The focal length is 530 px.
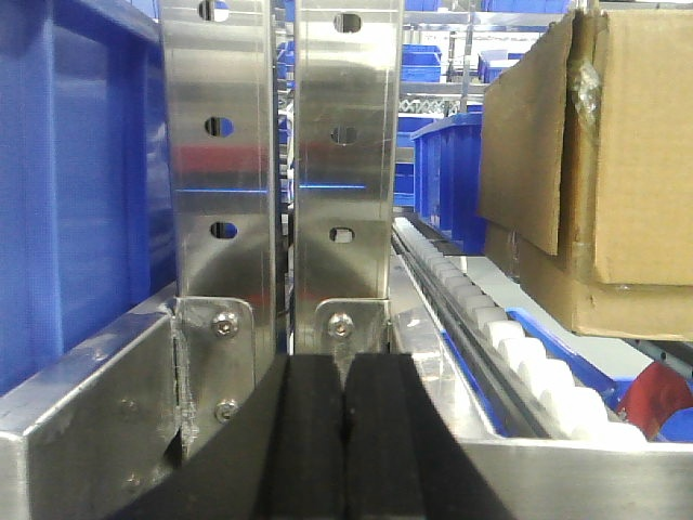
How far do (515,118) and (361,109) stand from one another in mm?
267

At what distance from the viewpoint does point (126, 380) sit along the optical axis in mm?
231

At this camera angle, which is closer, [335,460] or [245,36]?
[335,460]

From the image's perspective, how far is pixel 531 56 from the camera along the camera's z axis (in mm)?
430

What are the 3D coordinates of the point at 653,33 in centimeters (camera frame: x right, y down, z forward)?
(18.0, -11.5, 30.5)

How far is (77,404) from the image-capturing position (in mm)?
196

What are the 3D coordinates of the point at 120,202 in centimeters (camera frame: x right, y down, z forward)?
(-10.7, -1.7, 27.1)

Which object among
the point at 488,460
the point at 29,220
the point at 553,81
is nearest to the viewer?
the point at 488,460

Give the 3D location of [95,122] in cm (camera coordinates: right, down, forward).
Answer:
(-10.5, -5.1, 23.9)

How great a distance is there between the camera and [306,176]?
0.253 meters

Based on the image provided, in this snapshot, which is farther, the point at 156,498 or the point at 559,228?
the point at 559,228

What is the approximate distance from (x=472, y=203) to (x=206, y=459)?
64.6 cm

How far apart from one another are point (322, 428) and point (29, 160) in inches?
7.07

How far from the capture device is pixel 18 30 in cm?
19.8

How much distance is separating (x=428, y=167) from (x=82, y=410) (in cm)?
76.9

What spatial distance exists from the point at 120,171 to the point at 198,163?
48mm

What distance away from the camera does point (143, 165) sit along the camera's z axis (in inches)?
11.02

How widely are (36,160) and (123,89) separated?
0.064m

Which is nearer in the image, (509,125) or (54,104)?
(54,104)

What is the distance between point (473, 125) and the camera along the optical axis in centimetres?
70.9

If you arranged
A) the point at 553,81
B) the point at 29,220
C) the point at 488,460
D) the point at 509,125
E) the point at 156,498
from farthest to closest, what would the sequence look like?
the point at 509,125 > the point at 553,81 > the point at 29,220 > the point at 488,460 > the point at 156,498

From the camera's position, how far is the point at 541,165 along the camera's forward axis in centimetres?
37.6

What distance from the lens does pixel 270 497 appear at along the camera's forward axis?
7.3cm
